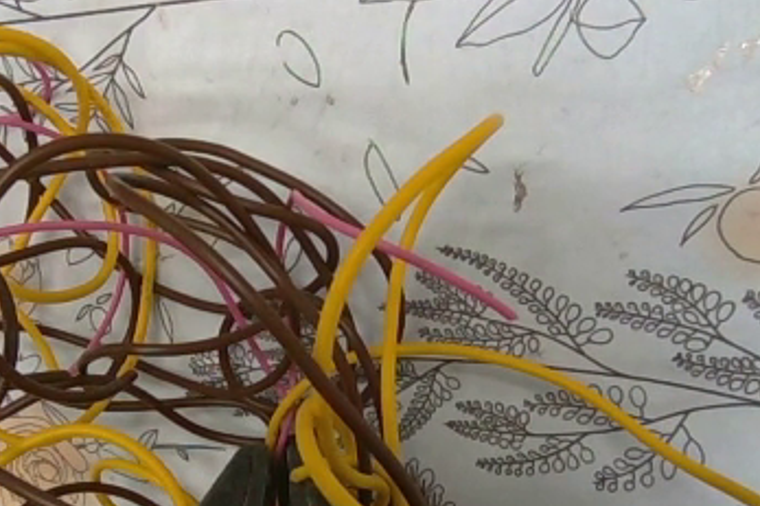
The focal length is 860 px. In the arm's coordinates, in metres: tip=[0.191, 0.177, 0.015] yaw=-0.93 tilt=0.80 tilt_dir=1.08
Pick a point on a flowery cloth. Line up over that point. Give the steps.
Flowery cloth: at (717, 18)
Where the gripper would land: (291, 459)
Error right in the image ~ 0.064 m
Error up in the image ~ 0.069 m
Image right, in the arm's axes = (cos(yaw), sin(yaw)) = (cos(-0.93), sin(-0.93)) = (0.598, -0.802)
Image up, in the arm's axes = (-sin(yaw), cos(yaw)) = (0.802, 0.598)
Move = error right * image right + error up * image up = 0.064 * (0.598, -0.802) + 0.069 * (0.802, 0.598) = (0.094, -0.010) m
Goal = tip + move = (0.191, 0.177) + (0.094, -0.010) = (0.285, 0.167) m
Distance to move = sqrt(0.094**2 + (-0.010)**2) = 0.095 m
Lined up before moving (within 0.02 m)? 0.095 >= 0.02, so no
